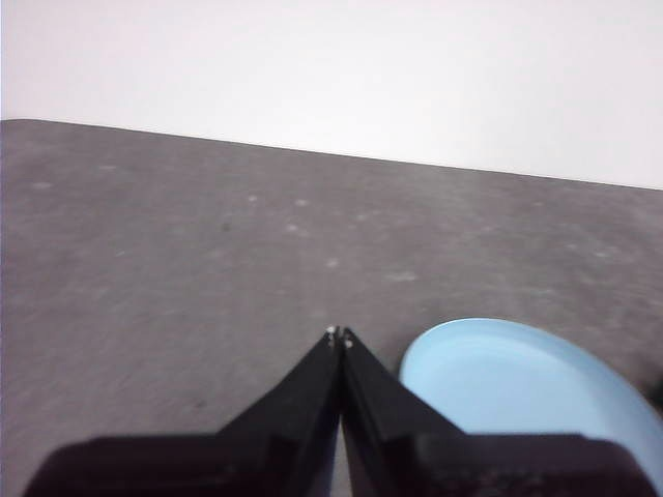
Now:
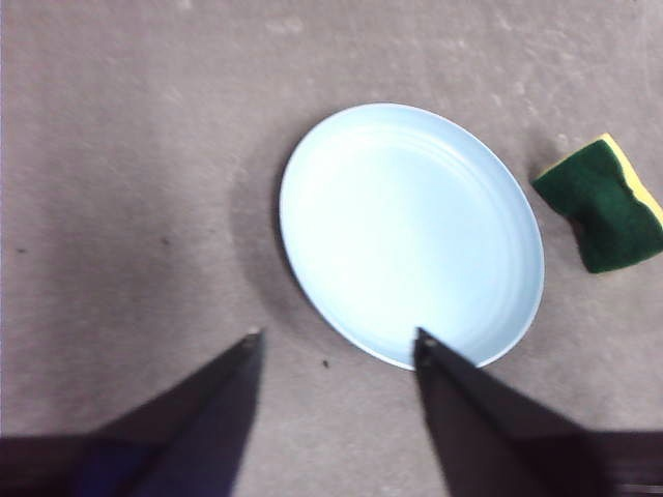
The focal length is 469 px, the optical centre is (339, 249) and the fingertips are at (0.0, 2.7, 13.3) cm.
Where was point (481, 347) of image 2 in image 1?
out of view
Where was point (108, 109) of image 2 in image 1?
[273, 320]
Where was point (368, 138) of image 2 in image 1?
[473, 345]
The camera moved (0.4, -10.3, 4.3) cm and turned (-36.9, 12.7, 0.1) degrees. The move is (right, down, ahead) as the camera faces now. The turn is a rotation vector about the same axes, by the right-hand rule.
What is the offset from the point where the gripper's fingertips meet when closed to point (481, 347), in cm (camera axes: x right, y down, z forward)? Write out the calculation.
In image 1: out of view, so can't triangulate
Depth by eye ≈ 30.9 cm
Right of the camera = (x − centre x) × depth / focal length = (481 − 339) × 30.9 / 469 = 9.4 cm
Down from the camera = (y − centre y) × depth / focal length = (347 − 249) × 30.9 / 469 = 6.5 cm
From the fingertips = (right, down, depth) − fingertips = (9.4, 6.5, 30.9) − (0.0, 2.7, 13.3) = (9.4, 3.8, 17.6) cm
Between the fingers? no
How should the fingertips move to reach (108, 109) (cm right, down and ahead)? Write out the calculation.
In image 1: (273, 320)
Lens distortion: small
Corrected for the turn = (273, 320) rotated by (36.9, -12.7, -0.1) degrees = (142, -11)
Parallax in y = -11 − 109 = -120 px
Pixels from centre = -11 − 249 = -260 px
Depth = (focal length × move down − pixels from centre × move ahead) / parallax = (469 × (-10.3) − (-260) × 4.3) / (-120) = (-4830.7 − (-1118)) / (-120) = -3712.7 / (-120) = 30.9 cm
Right of the camera = (x − centre x) × depth / focal length = (108 − 339) × 30.9 / 469 = -15.2 cm
Down from the camera = (y − centre y) × depth / focal length = (109 − 249) × 30.9 / 469 = -9.2 cm
From the fingertips = (right, down, depth) − fingertips = (-15.2, -9.2, 30.9) − (0.0, 2.7, 13.3) = (-15.2, -11.9, 17.6) cm
Between the fingers? no
